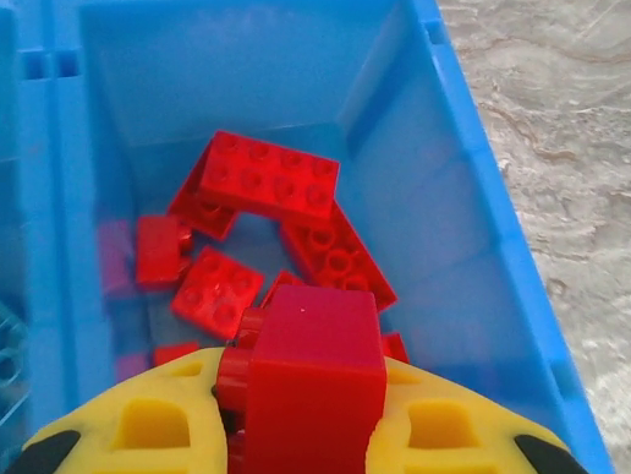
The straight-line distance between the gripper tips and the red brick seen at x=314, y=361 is 1.3 inches.
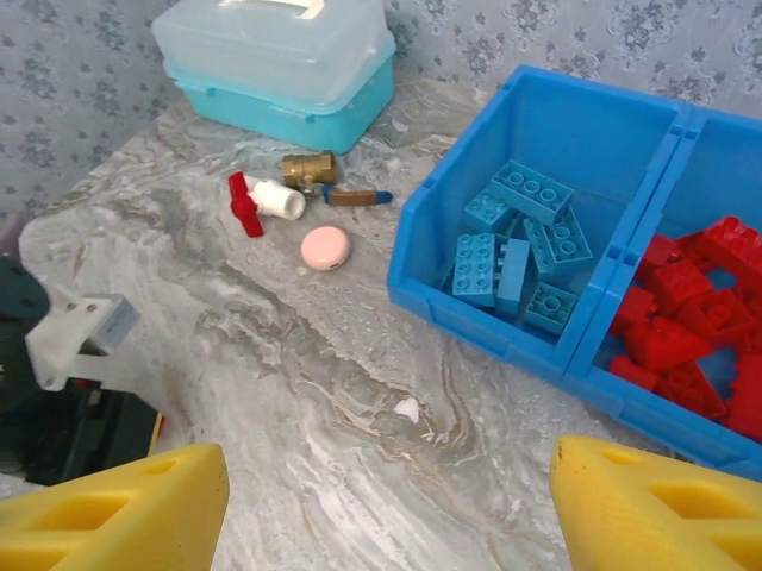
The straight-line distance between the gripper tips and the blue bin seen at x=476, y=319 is 10.5 inches.
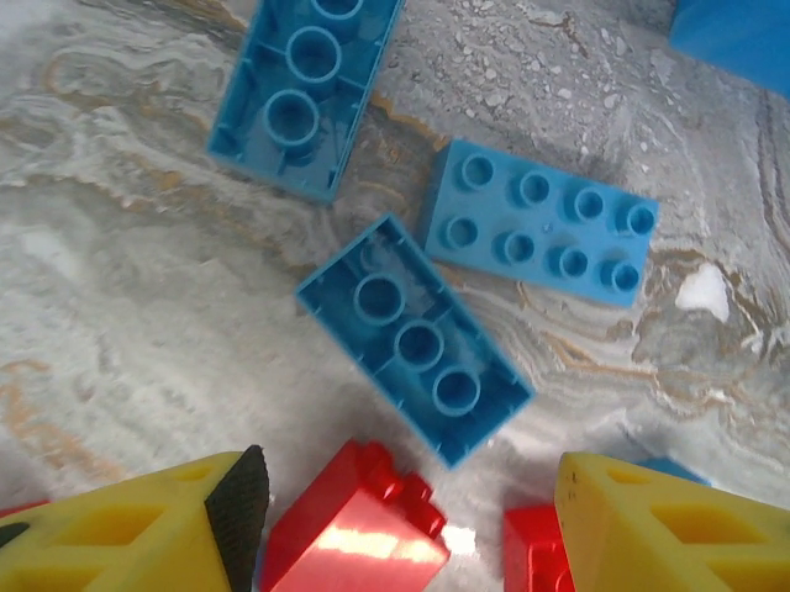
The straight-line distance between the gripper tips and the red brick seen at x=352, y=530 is 1.4 inches.
